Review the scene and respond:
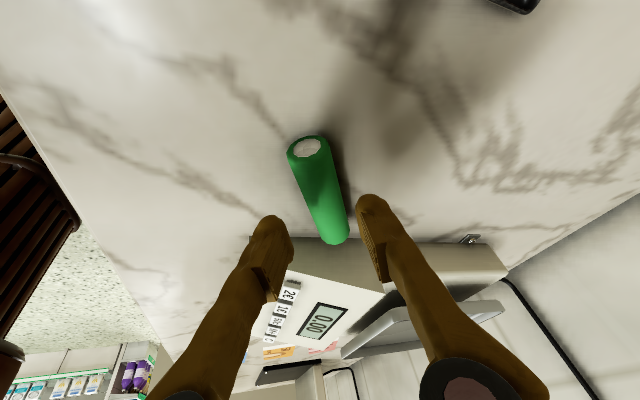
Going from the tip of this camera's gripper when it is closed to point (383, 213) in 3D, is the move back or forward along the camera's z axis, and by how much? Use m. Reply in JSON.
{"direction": "back", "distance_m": 0.022}

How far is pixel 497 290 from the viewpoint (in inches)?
17.31

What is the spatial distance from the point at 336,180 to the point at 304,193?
0.023m

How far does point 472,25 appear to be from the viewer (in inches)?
4.75

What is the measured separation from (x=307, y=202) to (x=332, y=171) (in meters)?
0.032

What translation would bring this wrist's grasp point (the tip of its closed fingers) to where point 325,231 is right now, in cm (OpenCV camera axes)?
(0.3, 0.9, 5.4)

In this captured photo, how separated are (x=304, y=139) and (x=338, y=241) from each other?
9.2cm

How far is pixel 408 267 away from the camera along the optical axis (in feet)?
0.268

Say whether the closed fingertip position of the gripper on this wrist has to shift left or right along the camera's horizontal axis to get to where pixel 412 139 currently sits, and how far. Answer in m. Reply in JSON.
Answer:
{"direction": "right", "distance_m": 0.063}

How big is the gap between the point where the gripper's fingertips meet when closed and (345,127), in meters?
0.066

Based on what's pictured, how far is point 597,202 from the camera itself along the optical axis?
0.922 feet

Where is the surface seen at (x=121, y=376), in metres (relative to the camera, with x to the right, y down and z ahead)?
(-2.289, 2.035, 2.749)

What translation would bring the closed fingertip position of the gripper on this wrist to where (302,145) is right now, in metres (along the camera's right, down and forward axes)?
(-0.012, -0.049, 0.009)

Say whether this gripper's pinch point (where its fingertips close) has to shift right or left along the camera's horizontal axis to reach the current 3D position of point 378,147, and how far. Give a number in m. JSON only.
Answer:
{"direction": "right", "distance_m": 0.039}

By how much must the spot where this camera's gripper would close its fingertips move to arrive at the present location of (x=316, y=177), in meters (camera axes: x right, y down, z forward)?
(-0.004, -0.030, 0.008)

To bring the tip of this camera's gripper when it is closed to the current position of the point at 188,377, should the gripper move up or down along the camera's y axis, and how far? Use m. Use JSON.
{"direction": "down", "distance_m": 0.032}

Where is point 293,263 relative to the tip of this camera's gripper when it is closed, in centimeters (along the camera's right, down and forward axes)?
(-2.5, 4.0, 7.5)

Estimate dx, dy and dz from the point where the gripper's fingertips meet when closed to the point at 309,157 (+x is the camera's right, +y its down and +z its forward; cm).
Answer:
(-0.8, -4.0, 0.0)

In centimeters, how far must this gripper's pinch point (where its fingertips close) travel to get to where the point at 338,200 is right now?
3.8

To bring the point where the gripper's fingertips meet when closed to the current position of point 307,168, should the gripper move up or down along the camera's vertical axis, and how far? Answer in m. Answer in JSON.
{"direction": "up", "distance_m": 0.034}
